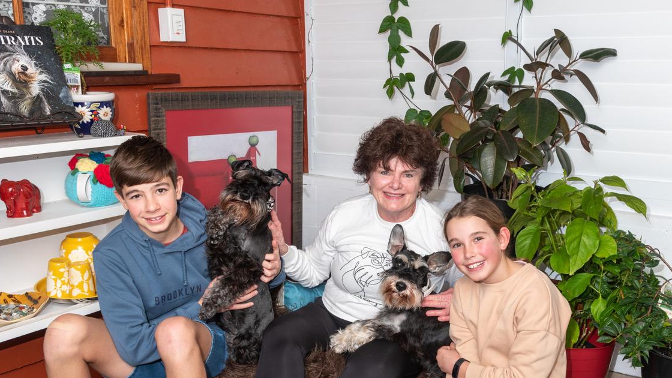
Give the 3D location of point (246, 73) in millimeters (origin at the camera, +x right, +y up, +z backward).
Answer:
(-508, 655, -3468)

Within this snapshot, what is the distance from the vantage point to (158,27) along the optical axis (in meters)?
2.98

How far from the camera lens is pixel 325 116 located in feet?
12.7

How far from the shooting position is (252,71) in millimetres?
3508

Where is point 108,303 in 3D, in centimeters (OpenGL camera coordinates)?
(-77, -39, -208)

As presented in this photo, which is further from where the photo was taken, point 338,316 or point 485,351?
point 338,316

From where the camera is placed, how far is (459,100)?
2.96 m

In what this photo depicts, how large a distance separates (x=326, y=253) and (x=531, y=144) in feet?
3.19

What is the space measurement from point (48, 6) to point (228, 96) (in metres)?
0.98

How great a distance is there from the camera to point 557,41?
275cm

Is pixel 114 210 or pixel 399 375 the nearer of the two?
pixel 399 375

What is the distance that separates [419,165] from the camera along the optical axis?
2.32 metres

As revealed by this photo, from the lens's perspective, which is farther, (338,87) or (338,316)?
(338,87)

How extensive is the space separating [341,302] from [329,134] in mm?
1637

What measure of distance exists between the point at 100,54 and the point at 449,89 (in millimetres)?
1643

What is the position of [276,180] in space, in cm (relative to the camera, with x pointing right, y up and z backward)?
(-23, 3, -233)

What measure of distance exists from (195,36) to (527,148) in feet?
5.75

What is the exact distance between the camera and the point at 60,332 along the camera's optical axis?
2000 mm

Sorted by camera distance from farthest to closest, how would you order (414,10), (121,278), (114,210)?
(414,10) > (114,210) > (121,278)

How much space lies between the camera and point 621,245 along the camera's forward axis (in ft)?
8.05

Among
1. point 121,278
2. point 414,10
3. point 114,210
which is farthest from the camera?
point 414,10

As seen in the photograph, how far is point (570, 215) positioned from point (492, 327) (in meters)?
0.83

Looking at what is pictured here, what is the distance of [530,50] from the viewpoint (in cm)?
304
